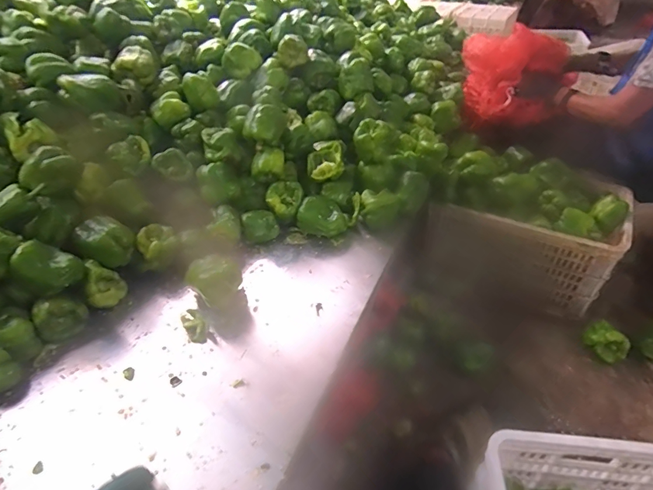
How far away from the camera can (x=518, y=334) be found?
1.218 metres

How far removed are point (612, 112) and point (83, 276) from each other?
1.353 metres

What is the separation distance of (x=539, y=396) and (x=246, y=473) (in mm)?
867

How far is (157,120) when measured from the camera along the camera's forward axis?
888 mm

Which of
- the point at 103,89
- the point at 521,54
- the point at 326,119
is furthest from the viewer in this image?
the point at 521,54

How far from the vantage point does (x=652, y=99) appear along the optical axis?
1031mm

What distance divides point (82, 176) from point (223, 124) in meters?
0.329

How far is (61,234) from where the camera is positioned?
75.4cm

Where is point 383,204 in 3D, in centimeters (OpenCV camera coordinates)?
(12.6, -9.0, 87.8)

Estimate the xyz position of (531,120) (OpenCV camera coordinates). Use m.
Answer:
(0.656, -0.400, 1.272)

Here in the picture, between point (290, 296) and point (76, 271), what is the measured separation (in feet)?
1.236

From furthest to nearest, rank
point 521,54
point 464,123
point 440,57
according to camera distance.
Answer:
point 440,57 > point 464,123 > point 521,54

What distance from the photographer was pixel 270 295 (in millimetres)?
775

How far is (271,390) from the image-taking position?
0.615 m

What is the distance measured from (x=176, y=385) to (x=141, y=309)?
7.63 inches

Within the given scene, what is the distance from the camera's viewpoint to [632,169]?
113.1cm

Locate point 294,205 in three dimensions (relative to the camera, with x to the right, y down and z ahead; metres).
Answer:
(-0.072, -0.089, 0.895)

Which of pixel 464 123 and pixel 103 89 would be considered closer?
pixel 103 89

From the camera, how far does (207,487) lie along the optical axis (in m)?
0.518

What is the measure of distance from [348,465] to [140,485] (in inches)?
28.92

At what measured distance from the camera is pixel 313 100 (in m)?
1.035

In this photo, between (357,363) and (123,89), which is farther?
(357,363)

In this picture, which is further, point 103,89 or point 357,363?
point 357,363
